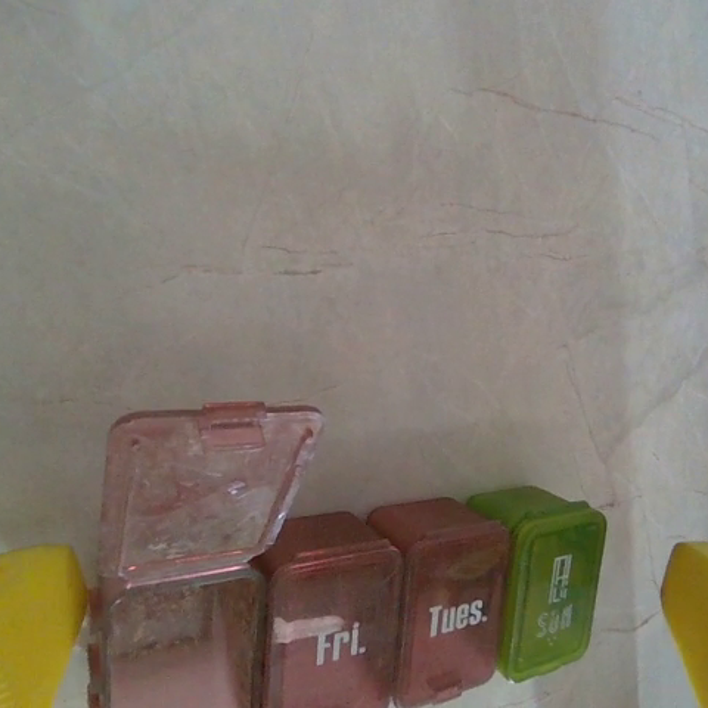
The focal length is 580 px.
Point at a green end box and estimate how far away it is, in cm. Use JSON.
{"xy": [558, 534], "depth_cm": 13.4}
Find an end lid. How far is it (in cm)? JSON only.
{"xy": [201, 483], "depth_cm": 9.0}
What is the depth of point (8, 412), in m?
0.098
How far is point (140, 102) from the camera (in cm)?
10.1
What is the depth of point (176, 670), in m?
0.098
